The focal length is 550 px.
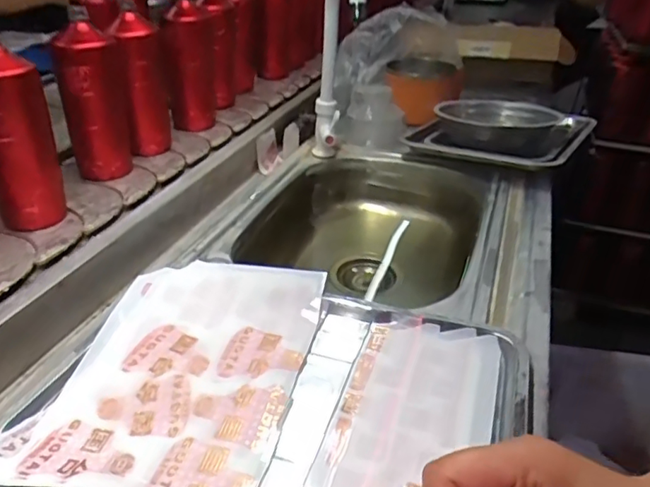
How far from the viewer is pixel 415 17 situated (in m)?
1.081

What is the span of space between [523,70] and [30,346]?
1.230m

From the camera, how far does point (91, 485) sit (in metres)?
0.361

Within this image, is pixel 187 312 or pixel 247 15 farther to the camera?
pixel 247 15

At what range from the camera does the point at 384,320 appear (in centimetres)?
54.3

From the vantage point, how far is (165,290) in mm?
573

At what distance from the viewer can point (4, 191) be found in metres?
0.628

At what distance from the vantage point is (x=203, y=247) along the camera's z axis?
664 millimetres

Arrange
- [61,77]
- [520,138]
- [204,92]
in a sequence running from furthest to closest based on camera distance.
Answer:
1. [204,92]
2. [520,138]
3. [61,77]

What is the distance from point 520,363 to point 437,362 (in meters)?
0.071

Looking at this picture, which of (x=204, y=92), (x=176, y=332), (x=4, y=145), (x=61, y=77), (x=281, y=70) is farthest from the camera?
(x=281, y=70)

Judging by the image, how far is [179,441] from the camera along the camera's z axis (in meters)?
0.414

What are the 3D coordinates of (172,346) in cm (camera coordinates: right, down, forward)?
(-14.4, 9.8, 50.9)

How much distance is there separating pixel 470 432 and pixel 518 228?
38.0 cm

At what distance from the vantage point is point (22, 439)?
0.403 meters

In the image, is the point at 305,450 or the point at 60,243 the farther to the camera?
the point at 60,243

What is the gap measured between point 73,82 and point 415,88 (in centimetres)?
60.8

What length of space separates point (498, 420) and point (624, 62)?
1.326 m

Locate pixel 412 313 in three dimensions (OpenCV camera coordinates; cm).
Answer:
(8.6, 6.9, 54.4)

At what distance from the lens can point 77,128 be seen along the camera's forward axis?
741 mm

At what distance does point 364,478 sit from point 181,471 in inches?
5.25

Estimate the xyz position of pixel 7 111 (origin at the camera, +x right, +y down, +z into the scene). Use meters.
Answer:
(-0.337, -0.140, 0.588)

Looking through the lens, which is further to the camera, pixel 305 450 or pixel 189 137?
pixel 189 137
